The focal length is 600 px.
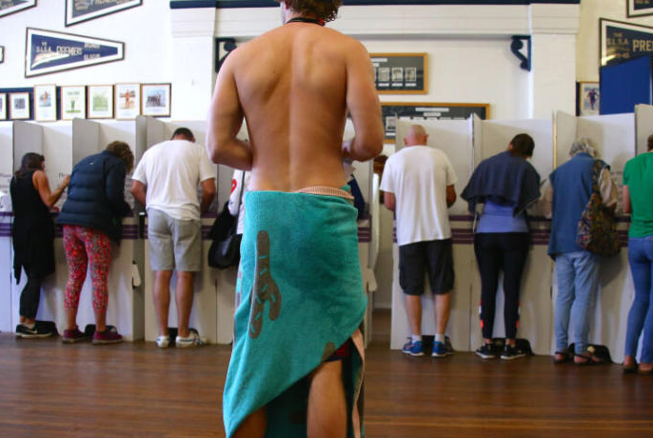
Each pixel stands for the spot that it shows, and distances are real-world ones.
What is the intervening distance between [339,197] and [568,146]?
3582mm

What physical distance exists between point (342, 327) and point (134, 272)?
3.43 meters

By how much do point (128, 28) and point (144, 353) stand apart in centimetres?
520

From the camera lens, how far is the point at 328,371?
1.80 meters

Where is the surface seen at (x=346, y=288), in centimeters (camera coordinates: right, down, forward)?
(6, 22, 184)

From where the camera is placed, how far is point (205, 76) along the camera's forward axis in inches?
303

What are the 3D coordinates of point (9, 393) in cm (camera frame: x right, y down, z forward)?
(-173, 95, 329)

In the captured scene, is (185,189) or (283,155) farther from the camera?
(185,189)

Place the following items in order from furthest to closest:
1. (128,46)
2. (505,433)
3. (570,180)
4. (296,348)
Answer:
1. (128,46)
2. (570,180)
3. (505,433)
4. (296,348)

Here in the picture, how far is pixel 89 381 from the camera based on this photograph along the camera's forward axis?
11.7ft

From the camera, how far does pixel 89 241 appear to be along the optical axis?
15.4ft

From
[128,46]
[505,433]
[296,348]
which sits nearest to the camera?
[296,348]

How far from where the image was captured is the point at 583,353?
13.8 feet

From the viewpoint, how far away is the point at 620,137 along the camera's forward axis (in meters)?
4.78

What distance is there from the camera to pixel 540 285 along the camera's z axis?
4626mm

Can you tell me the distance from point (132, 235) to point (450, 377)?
277 centimetres

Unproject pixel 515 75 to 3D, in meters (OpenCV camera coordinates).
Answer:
(2.34, -1.77, 7.44)

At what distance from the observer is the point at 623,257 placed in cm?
436

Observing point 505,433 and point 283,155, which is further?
point 505,433

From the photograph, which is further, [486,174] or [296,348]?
[486,174]

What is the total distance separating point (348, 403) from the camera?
1906mm

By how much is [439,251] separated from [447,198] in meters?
0.40

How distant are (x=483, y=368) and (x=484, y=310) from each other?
61cm
